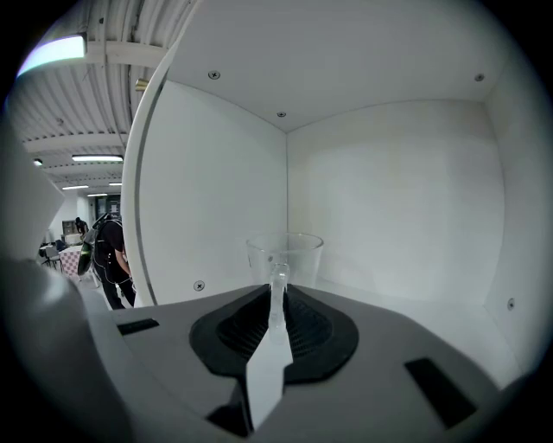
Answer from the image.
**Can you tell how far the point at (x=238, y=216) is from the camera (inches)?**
7.4 in.

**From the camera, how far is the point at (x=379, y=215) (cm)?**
16.1 cm.

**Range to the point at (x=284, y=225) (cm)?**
26.6 cm.

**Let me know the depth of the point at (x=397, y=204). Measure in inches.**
5.6 in.

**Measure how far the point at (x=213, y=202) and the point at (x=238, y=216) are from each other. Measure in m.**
0.042 m.

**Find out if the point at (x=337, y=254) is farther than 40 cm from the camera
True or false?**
False.

